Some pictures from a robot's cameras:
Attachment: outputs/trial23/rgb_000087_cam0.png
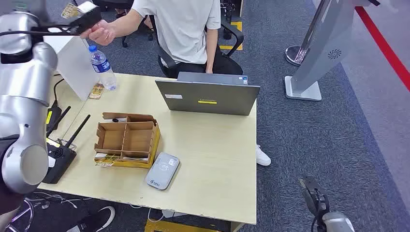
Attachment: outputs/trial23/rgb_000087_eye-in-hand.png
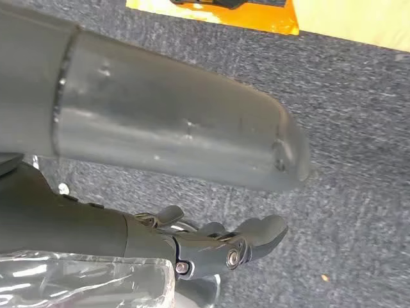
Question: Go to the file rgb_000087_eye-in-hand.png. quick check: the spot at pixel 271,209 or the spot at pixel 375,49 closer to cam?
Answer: spot at pixel 375,49

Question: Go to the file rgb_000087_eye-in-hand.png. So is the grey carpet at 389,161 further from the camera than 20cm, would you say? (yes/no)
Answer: yes

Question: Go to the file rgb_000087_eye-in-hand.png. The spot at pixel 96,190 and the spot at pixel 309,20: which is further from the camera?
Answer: spot at pixel 96,190

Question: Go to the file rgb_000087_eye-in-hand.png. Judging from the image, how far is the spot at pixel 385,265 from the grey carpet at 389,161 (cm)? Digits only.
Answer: 24.7

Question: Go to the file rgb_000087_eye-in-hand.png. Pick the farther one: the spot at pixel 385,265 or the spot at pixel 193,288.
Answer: spot at pixel 193,288

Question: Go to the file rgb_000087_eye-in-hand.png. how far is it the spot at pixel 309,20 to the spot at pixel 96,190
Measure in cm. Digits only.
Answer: 80.8

